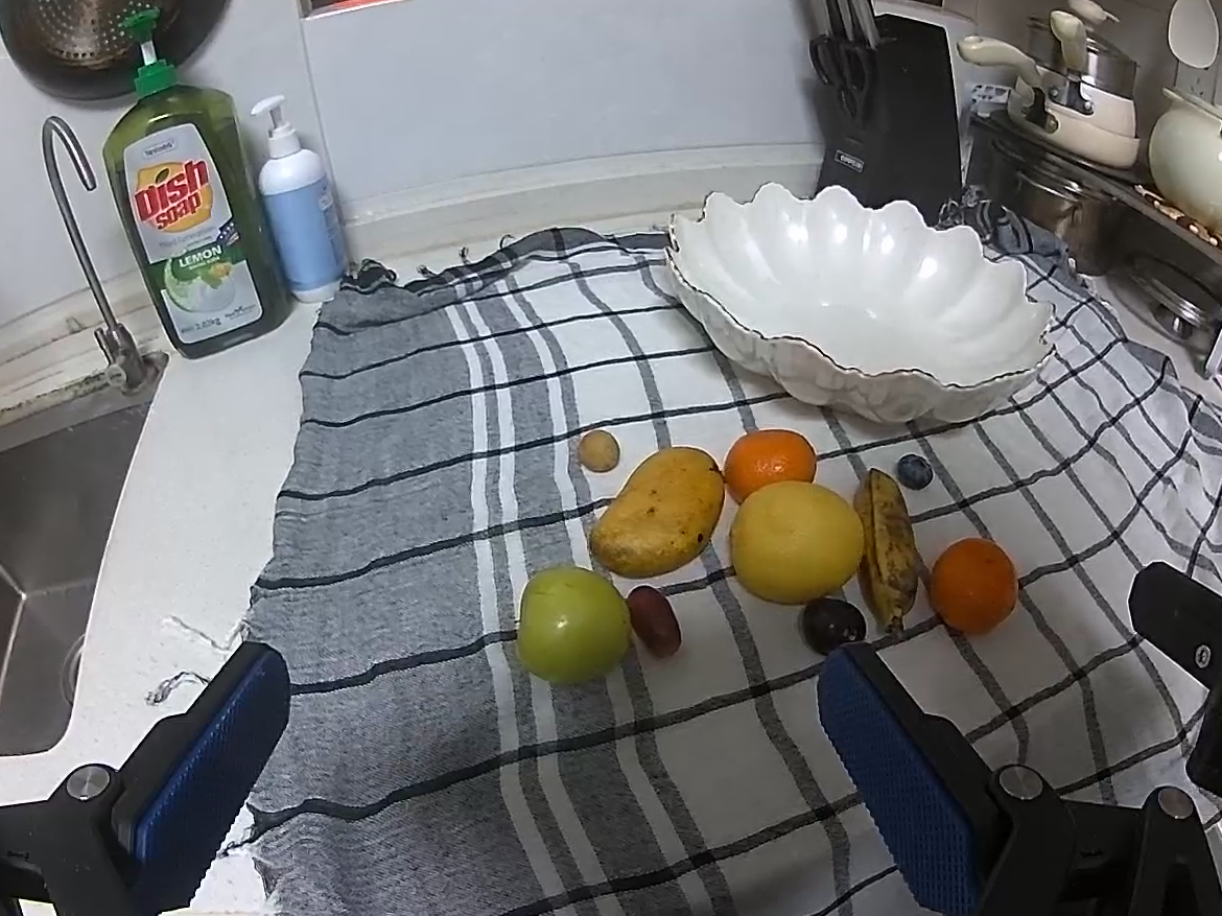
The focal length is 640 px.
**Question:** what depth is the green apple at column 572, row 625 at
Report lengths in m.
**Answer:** The distance from the camera to the green apple at column 572, row 625 is 0.239m.

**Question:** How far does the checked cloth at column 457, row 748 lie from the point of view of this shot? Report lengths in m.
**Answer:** The range from the camera to the checked cloth at column 457, row 748 is 0.243m.

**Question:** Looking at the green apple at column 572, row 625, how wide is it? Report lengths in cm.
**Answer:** Edge to edge, the green apple at column 572, row 625 spans 4.5cm.

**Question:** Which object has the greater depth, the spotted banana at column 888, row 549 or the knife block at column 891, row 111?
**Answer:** Checking the spotted banana at column 888, row 549 against the knife block at column 891, row 111, the farther from the camera turns out to be the knife block.

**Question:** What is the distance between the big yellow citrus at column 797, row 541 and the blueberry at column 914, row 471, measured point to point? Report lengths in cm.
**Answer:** The Euclidean distance from the big yellow citrus at column 797, row 541 to the blueberry at column 914, row 471 measures 12.4cm.

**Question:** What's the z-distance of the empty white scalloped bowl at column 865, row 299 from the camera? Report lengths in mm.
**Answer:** The distance from the camera to the empty white scalloped bowl at column 865, row 299 is 467mm.

